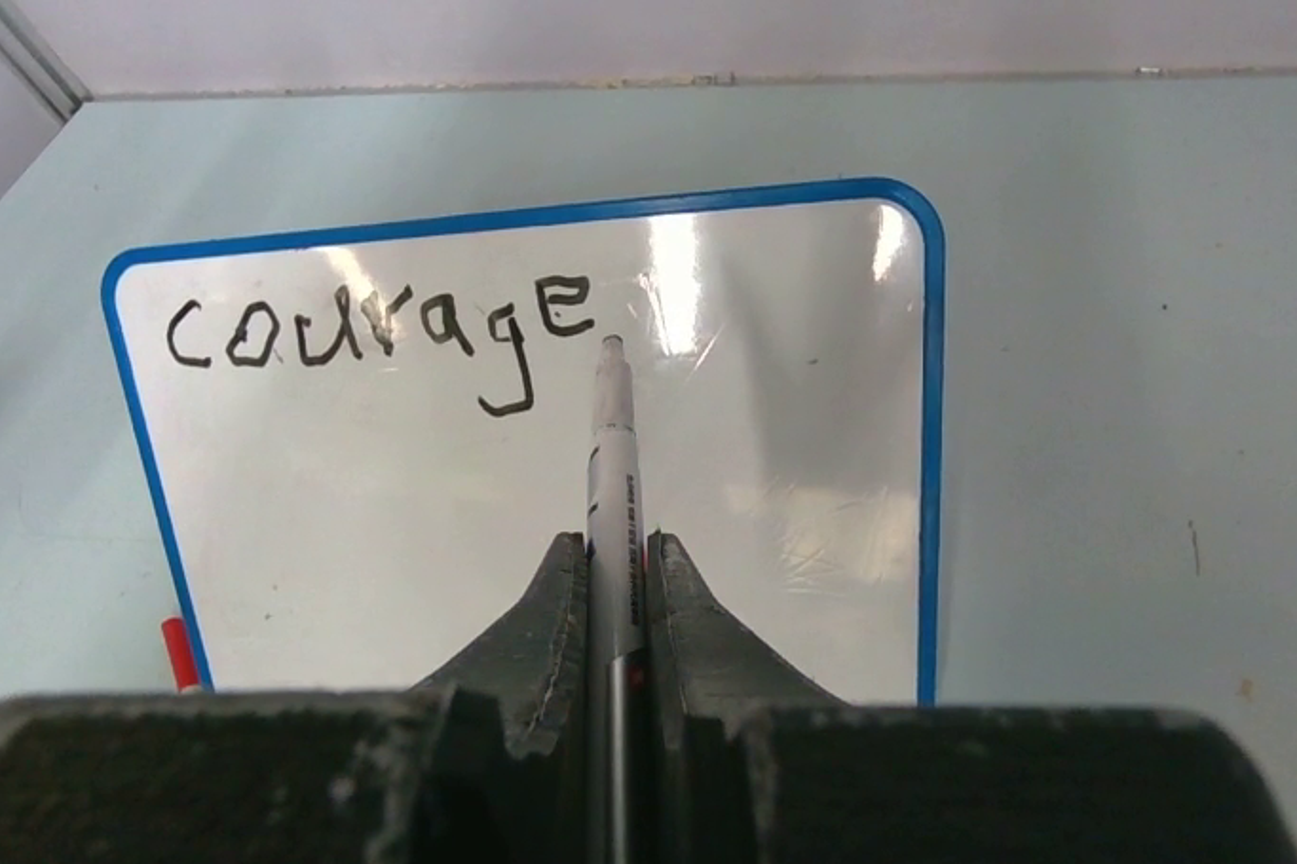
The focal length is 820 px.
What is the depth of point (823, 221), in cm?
24.0
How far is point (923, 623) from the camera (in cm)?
27.4
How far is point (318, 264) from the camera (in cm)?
28.2
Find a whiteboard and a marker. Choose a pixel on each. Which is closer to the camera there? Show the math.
Whiteboard: pixel (359, 361), depth ≈ 28.9 cm
Marker: pixel (616, 549), depth ≈ 13.1 cm
Comparison: 13.1 < 28.9
Answer: marker
